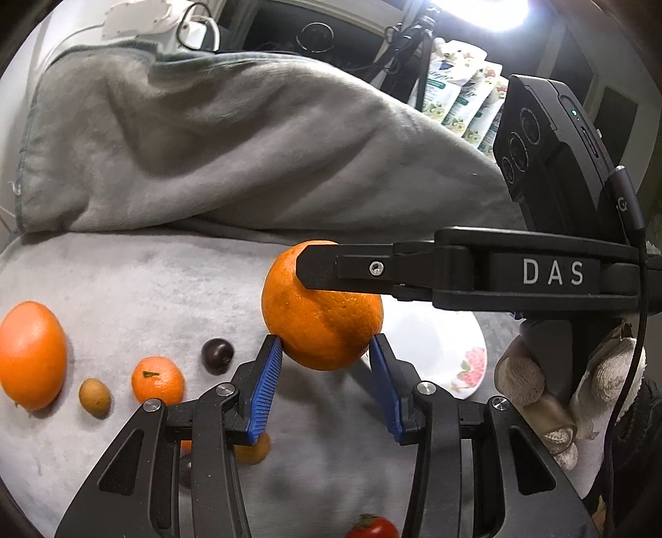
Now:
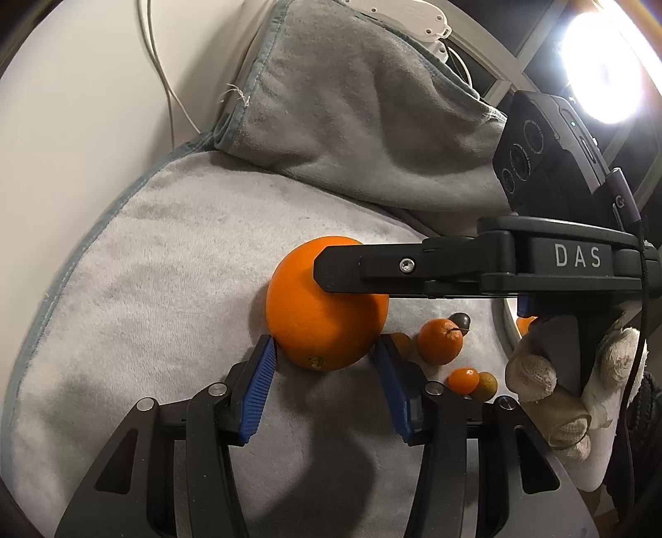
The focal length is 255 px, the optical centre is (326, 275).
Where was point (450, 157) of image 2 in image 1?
[204, 140]
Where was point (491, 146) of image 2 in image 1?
[258, 99]
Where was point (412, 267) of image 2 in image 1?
moved
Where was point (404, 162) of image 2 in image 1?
[159, 171]
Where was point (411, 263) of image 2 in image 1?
moved
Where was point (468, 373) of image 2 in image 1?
hidden
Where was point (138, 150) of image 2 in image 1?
out of view
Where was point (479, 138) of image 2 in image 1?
[230, 99]
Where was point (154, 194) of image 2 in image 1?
out of view
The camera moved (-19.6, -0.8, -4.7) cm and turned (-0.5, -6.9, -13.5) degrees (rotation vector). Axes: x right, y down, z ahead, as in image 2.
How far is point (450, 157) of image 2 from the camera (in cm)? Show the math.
Same point in image 1: (204, 140)
Lens distortion: too large to triangulate
Estimated depth ≈ 24.3 cm
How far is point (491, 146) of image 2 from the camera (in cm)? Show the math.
Same point in image 1: (258, 99)
Lens distortion: too large to triangulate
Estimated depth ≈ 22.7 cm
